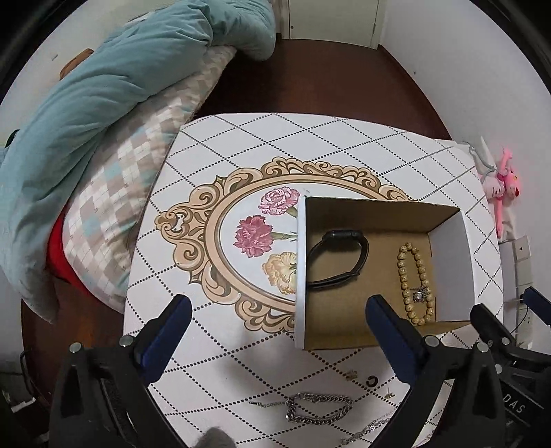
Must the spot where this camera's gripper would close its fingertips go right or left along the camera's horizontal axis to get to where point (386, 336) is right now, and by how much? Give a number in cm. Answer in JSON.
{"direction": "right", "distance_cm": 5.2}

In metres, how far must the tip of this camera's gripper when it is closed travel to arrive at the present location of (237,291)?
0.097

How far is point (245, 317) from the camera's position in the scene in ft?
0.672

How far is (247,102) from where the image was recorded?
3.157 ft

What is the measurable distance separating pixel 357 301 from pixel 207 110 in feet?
3.800

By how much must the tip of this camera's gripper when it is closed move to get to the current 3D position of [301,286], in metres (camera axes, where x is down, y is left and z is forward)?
(0.002, -0.017, 0.014)

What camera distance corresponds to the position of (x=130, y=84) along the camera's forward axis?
0.220m

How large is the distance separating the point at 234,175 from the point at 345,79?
1.310m

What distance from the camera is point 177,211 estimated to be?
0.821 feet

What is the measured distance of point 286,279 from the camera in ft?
0.712

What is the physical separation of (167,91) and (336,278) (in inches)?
18.74

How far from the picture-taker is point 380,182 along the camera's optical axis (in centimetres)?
25.2

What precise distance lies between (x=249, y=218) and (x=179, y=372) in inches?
7.86

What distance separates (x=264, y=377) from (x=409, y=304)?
17.5cm

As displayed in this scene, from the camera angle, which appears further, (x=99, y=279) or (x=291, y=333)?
(x=99, y=279)

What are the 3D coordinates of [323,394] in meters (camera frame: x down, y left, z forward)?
(0.168, -0.048, 0.172)

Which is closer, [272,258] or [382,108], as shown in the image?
[272,258]

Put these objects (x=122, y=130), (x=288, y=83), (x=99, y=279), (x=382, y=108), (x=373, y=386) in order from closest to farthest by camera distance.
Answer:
(x=373, y=386) → (x=99, y=279) → (x=122, y=130) → (x=382, y=108) → (x=288, y=83)

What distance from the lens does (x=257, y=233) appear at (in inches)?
9.28

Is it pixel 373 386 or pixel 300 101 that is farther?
pixel 300 101

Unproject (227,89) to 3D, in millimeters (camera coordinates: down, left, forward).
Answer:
(-862, 297, 1020)

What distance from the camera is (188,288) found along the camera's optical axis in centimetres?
21.7

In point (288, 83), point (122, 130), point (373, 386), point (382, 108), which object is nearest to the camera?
point (373, 386)

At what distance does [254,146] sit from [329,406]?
1.114ft

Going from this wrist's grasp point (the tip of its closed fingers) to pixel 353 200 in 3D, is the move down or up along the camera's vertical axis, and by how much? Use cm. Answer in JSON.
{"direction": "up", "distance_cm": 6.3}

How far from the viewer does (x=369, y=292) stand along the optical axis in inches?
8.08

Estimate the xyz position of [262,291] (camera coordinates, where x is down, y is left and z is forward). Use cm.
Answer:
(5.9, 1.6, 21.4)
